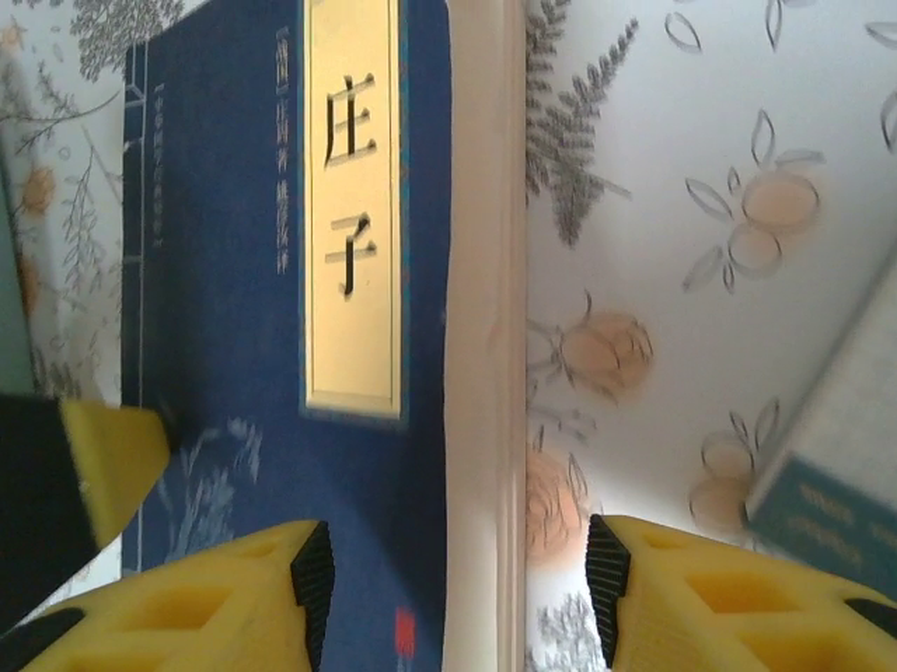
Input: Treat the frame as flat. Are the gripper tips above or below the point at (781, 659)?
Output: above
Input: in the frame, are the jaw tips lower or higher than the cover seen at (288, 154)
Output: lower
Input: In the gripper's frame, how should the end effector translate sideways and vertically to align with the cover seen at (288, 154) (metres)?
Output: 0.041 metres to the left, 0.055 metres up
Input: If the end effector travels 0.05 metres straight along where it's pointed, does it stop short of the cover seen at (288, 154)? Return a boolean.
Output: true
